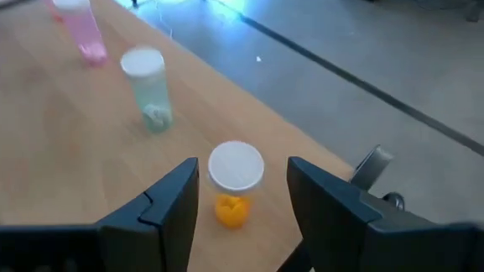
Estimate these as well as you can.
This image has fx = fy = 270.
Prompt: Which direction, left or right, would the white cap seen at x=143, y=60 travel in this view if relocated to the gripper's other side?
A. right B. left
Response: A.

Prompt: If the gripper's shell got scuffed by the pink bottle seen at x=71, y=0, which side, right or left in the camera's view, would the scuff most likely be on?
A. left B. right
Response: A.

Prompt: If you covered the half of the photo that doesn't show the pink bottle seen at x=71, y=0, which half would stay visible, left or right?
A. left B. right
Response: A.

